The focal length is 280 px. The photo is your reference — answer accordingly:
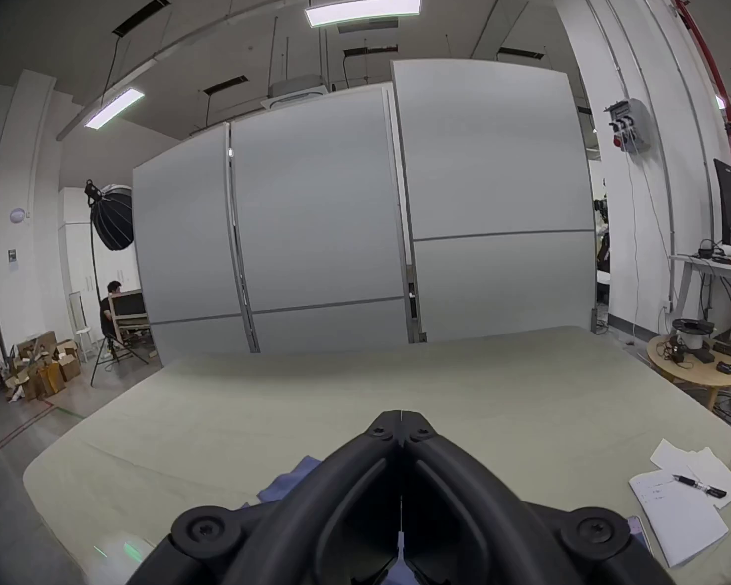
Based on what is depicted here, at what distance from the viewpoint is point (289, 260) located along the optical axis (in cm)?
158.5

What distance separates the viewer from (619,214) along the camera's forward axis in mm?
1534

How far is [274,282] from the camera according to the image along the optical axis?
161.8cm

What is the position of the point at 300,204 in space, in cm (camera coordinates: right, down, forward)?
(-36.9, -49.1, 152.4)

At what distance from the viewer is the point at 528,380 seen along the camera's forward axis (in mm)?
723

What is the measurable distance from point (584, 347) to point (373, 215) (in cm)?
119.4

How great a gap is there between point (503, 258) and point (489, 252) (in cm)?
8.7

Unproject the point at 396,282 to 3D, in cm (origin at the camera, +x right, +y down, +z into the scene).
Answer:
(17.0, -5.5, 153.9)

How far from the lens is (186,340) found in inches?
69.73

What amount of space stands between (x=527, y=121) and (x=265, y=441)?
1.95m

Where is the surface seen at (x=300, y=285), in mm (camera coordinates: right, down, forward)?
(-372, -43, 1603)

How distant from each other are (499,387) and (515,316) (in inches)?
36.07

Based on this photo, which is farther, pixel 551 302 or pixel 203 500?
pixel 551 302

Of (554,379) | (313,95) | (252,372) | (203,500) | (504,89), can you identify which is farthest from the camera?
(313,95)

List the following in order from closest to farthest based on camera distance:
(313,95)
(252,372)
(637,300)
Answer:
(252,372), (637,300), (313,95)

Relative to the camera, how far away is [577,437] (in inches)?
17.62

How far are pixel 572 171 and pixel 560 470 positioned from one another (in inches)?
65.67

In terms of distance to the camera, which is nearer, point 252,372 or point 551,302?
point 252,372

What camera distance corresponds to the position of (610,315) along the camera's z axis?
1.83 meters

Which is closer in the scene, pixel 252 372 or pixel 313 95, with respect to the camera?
pixel 252 372

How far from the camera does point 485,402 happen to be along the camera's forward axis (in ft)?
2.20

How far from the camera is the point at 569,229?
1.36 m

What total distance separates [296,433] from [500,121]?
176.9 cm
